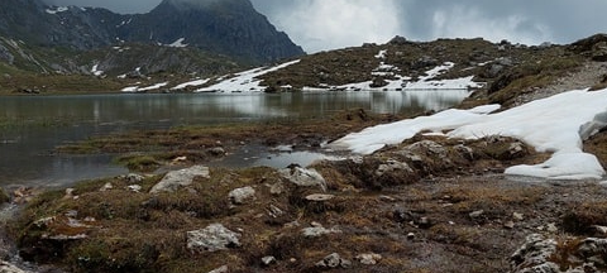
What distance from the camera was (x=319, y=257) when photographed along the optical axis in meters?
14.8

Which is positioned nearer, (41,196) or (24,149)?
(41,196)

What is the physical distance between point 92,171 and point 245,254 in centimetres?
2187

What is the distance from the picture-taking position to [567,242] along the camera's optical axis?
11.1 meters

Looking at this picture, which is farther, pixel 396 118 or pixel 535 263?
pixel 396 118

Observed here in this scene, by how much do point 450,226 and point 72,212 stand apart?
1389 cm

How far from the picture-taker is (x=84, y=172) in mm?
32041

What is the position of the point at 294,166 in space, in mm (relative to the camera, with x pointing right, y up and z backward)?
(-518, -1409, -23699)

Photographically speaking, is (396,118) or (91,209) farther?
(396,118)

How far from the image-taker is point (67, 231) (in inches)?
642

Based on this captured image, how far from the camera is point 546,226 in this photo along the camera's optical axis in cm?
1781

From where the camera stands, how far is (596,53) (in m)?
80.9

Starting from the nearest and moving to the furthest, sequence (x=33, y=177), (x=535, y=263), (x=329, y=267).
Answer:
1. (x=535, y=263)
2. (x=329, y=267)
3. (x=33, y=177)

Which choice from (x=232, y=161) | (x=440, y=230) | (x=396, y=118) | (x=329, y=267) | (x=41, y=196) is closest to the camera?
(x=329, y=267)

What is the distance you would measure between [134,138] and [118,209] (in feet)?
108

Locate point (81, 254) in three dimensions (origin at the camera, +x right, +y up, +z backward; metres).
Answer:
(-7.03, -3.76, -14.98)

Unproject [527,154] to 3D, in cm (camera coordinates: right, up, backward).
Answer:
(1324, -115, -3244)

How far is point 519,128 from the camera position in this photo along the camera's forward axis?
37701 millimetres

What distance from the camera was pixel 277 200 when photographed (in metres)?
20.3

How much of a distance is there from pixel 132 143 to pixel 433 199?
32.8 meters

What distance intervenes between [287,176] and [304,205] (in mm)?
2469

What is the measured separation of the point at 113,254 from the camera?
48.5 feet

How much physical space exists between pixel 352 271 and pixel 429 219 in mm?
5985
